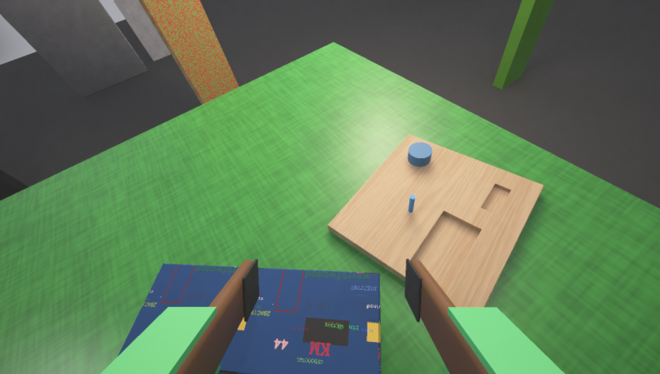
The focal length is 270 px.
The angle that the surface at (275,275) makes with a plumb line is 90°.
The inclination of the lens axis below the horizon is 51°.
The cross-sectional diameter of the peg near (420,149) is 3 cm.
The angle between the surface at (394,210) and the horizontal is 0°.
